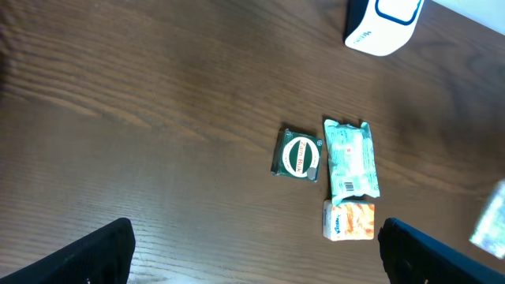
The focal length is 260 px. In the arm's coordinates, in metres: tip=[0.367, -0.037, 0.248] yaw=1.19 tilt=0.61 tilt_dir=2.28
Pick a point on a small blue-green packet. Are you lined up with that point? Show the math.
Small blue-green packet: at (351, 161)
Spot straight below the gripper: (193, 182)
Offset right in the picture: about 0.222 m
Offset up in the picture: about 0.031 m
Picture right, in the arm's axes = (cos(yaw), sin(yaw)) = (cos(1.19), sin(1.19)) = (0.372, 0.928)
Picture up, in the arm's axes = (-sin(yaw), cos(yaw)) = (-0.928, 0.372)
Move = offset right * picture right + offset up * picture up = 0.222 * (0.372, 0.928) + 0.031 * (-0.928, 0.372) = (0.054, 0.218) m
Goal = tip + move = (0.367, -0.037) + (0.054, 0.218) = (0.421, 0.181) m
Distance to move = sqrt(0.054^2 + 0.218^2) = 0.225 m
Lined up (within 0.02 m)? 0.225 >= 0.02, so no
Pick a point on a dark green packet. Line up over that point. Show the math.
Dark green packet: at (298, 147)
Spot straight below the gripper: (193, 182)
Offset right in the picture: about 0.140 m
Offset up in the picture: about 0.049 m
Picture right, in the arm's axes = (cos(yaw), sin(yaw)) = (cos(1.19), sin(1.19)) = (0.372, 0.928)
Picture up, in the arm's axes = (-sin(yaw), cos(yaw)) = (-0.928, 0.372)
Move = offset right * picture right + offset up * picture up = 0.140 * (0.372, 0.928) + 0.049 * (-0.928, 0.372) = (0.007, 0.148) m
Goal = tip + move = (0.367, -0.037) + (0.007, 0.148) = (0.374, 0.111) m
Distance to move = sqrt(0.007^2 + 0.148^2) = 0.148 m
Lined up already (within 0.02 m)? 0.148 >= 0.02, so no
